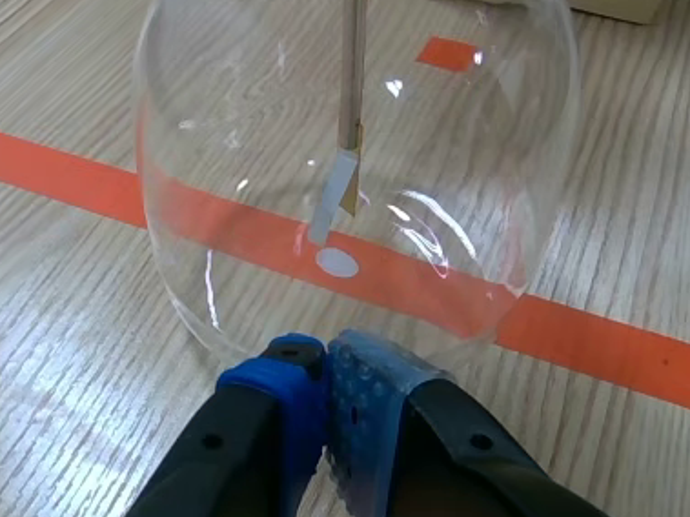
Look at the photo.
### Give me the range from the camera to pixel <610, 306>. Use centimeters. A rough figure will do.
Roughly 20 centimeters from the viewpoint.

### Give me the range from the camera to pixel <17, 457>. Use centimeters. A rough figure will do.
Roughly 16 centimeters from the viewpoint.

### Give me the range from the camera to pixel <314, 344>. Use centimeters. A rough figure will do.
Roughly 14 centimeters from the viewpoint.

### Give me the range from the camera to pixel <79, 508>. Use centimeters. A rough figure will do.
Roughly 15 centimeters from the viewpoint.

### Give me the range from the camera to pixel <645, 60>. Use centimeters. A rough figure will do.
Roughly 28 centimeters from the viewpoint.

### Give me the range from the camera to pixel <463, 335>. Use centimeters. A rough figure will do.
Roughly 19 centimeters from the viewpoint.

